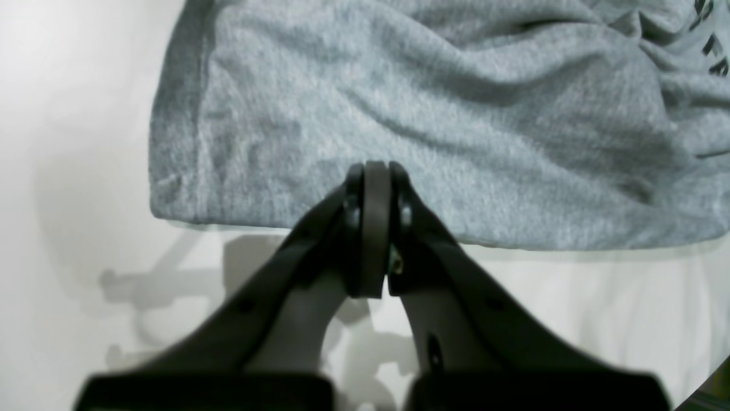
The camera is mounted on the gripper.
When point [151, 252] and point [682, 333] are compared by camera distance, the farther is point [682, 333].
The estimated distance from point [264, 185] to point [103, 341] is 3.8 inches.
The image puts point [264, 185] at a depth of 6.0 inches.
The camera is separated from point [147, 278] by 5.4 inches.
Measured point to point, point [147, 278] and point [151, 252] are 0.5 inches apart.
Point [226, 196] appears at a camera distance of 5.8 inches.
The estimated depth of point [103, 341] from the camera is 5.2 inches.
